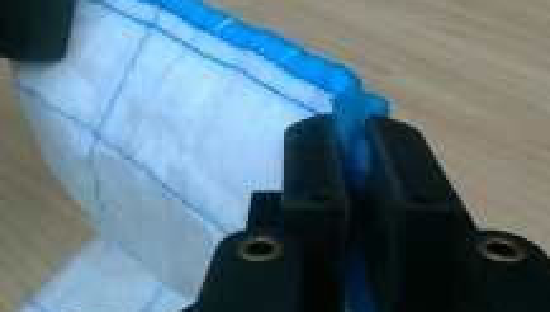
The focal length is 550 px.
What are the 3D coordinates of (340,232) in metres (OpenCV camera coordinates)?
(0.009, 0.010, 0.075)

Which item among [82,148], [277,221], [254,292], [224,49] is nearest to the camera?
[254,292]

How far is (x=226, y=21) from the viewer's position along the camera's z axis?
0.412ft

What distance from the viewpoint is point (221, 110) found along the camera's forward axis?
113 mm

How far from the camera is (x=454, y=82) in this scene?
11.12 inches

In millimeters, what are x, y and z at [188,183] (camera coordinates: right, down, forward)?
(-18, 6, 116)

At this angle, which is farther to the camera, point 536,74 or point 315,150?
point 536,74

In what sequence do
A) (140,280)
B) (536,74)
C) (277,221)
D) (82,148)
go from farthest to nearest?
1. (536,74)
2. (140,280)
3. (82,148)
4. (277,221)

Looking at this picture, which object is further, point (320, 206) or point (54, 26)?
point (54, 26)

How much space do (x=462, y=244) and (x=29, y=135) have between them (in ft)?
0.851

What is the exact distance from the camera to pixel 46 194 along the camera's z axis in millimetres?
257

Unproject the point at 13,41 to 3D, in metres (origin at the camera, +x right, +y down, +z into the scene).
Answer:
(-0.065, -0.029, 0.139)

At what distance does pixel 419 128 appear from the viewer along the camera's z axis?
26.3 cm

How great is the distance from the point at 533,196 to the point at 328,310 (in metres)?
0.187

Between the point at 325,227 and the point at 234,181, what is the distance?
3.5cm

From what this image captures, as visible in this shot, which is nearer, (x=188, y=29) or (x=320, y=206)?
(x=320, y=206)

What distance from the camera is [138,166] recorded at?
0.130 meters

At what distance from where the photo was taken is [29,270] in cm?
23.1

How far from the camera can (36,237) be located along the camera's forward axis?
242 mm

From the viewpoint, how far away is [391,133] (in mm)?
95

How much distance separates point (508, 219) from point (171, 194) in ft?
0.524

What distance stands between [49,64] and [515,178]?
19.3 centimetres
